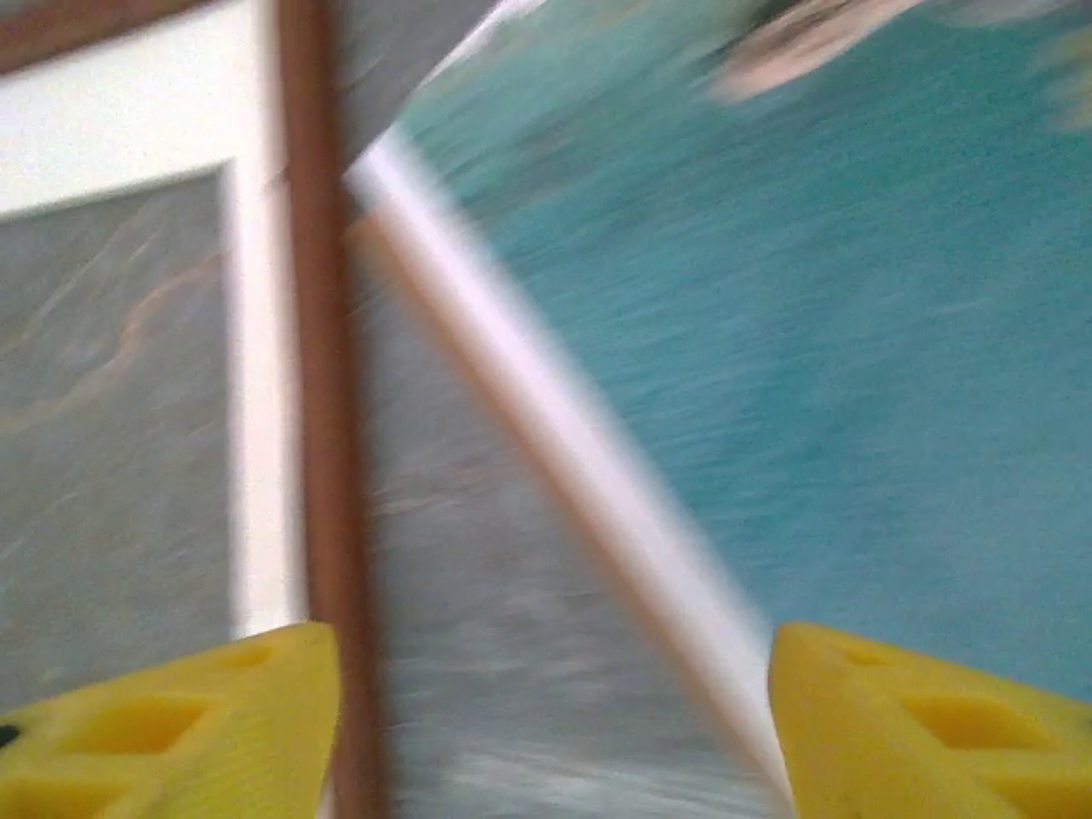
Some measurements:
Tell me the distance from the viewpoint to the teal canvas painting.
15.9 cm.
